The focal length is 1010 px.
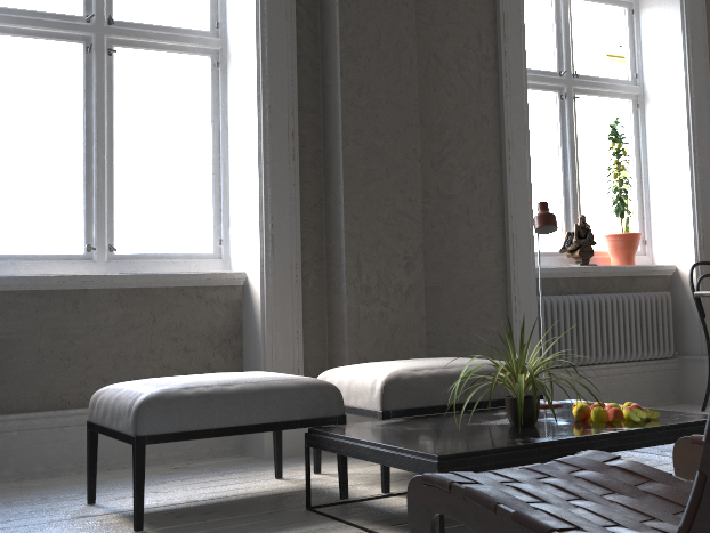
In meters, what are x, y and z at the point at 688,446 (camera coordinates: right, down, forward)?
(0.89, 0.48, 2.70)

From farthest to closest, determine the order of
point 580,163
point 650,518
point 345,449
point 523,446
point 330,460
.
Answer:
point 580,163 → point 330,460 → point 345,449 → point 523,446 → point 650,518

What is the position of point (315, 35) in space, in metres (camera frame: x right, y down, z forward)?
(-0.20, -1.19, 5.16)

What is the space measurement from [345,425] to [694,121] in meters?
3.87

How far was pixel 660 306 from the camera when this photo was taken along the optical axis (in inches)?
255

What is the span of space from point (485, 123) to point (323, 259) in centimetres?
131

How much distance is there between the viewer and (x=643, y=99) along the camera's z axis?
6.86 m

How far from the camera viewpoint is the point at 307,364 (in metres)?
5.07

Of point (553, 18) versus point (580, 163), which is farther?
point (580, 163)

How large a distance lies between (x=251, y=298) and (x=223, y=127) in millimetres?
936

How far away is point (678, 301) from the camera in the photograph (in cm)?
664

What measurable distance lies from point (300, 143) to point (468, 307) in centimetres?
133

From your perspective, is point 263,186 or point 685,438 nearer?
point 685,438

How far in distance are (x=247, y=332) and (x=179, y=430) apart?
1.54 m

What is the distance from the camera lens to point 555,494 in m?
2.17

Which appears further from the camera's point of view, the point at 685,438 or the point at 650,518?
the point at 685,438

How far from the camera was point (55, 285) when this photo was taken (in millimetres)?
4640

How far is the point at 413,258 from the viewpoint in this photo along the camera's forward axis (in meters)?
5.18

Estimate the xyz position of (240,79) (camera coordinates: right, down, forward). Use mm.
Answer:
(-588, -960, 5148)

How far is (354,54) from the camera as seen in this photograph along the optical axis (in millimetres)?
5040

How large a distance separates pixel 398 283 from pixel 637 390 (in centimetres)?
220

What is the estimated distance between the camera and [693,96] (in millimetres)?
6542

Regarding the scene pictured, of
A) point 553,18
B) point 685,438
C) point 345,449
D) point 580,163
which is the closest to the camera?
point 685,438
